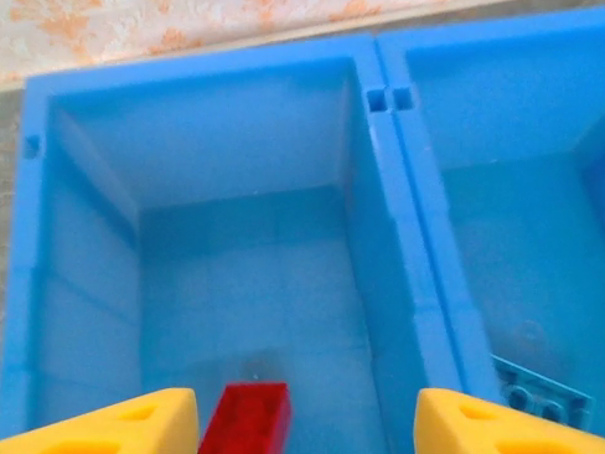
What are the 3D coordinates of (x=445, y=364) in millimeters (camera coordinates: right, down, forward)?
(46, 44, 157)

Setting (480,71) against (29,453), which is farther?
(480,71)

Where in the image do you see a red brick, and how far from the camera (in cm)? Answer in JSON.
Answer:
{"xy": [238, 450], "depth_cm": 19.9}

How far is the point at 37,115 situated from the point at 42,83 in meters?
0.02

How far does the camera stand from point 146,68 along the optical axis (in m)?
0.21

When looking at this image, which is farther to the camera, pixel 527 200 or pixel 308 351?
pixel 527 200

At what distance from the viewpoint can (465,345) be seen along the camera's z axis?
0.524 feet

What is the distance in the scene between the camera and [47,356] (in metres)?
0.17

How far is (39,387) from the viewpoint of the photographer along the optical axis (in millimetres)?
164

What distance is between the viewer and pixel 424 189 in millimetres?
183

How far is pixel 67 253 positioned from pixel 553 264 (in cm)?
25.9

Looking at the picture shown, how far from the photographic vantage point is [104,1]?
0.33m

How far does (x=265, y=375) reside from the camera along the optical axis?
26.3 cm

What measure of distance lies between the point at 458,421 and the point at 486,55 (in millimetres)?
189

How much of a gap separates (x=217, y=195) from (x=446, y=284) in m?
0.17

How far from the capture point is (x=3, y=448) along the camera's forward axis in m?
0.07

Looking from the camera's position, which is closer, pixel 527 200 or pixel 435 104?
pixel 435 104

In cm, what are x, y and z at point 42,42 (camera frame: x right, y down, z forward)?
(-18.6, -13.2, 34.6)
